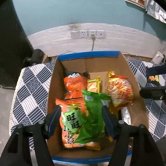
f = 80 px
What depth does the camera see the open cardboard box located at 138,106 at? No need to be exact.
Somewhere near 0.16 m.

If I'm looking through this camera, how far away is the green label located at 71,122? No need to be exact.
Roughly 0.17 m from the viewpoint.

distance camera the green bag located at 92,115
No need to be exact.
That's 0.15 m.

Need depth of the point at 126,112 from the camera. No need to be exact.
0.19 m from the camera.

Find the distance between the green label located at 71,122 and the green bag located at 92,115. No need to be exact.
Somewhere around 0.06 m.

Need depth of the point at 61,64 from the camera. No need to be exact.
The depth is 0.28 m.

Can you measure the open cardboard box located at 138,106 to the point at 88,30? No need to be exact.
roughly 0.75 m

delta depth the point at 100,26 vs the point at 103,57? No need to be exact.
Estimated 0.32 m.

